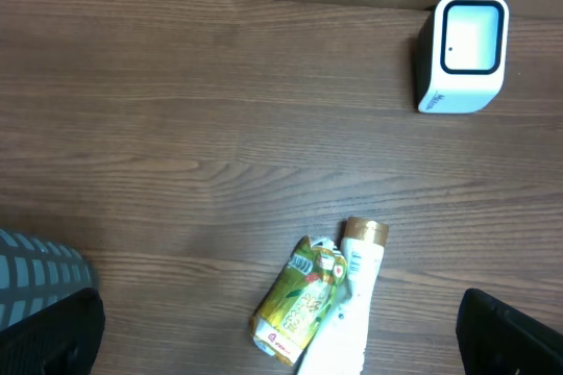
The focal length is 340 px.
**Any idea how wide the packet is?**
0.065m

**depth of the packet**
0.360m

**Please, the length of the packet?**
0.134m

**depth from camera for the gold cap**
0.377m

